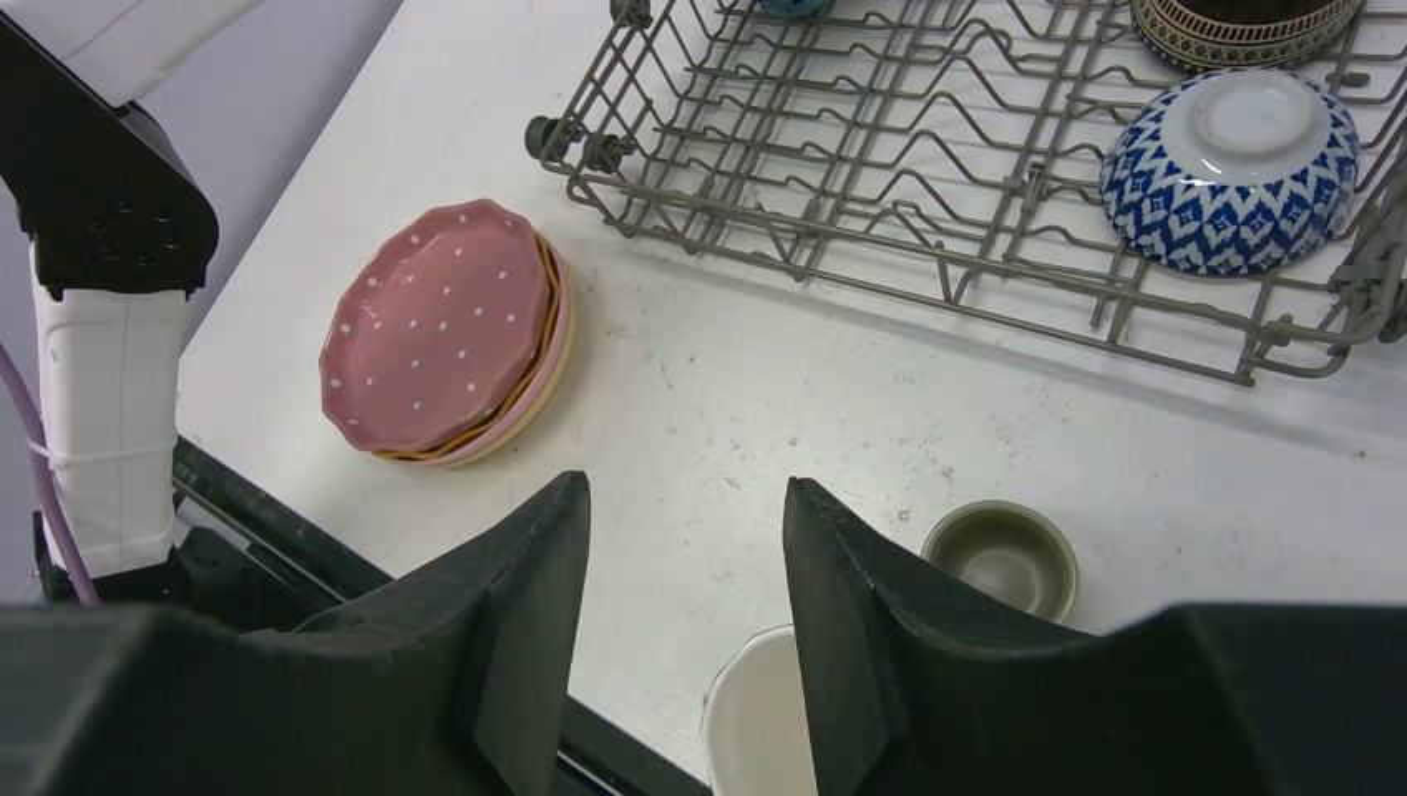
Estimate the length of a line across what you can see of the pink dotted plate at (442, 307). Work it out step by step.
True size ≈ 19.5 cm
Opposite edges: (348, 440), (525, 220)
Size in pixels = sqrt((525 - 348)^2 + (440 - 220)^2) = 282 px
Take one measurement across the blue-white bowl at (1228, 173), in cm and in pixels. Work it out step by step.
True size ≈ 10.3 cm
Opposite edges: (1230, 70), (1230, 276)
Size in pixels = 276 - 70 = 206 px
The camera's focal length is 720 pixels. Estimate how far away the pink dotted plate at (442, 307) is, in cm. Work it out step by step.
Distance from the camera = focal length * true size / size in pixels = 720 * 19.5 / 282 = 49.8 cm
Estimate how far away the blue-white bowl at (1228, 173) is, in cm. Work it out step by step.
Distance from the camera = focal length * true size / size in pixels = 720 * 10.3 / 206 = 36.0 cm
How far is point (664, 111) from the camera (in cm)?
57.3
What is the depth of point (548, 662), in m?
0.108
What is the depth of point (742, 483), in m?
0.441
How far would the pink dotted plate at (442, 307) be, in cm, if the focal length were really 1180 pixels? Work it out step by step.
Distance from the camera = focal length * true size / size in pixels = 1180 * 19.5 / 282 = 81.6 cm
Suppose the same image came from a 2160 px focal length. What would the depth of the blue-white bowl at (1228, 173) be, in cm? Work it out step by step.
Distance from the camera = focal length * true size / size in pixels = 2160 * 10.3 / 206 = 108.0 cm
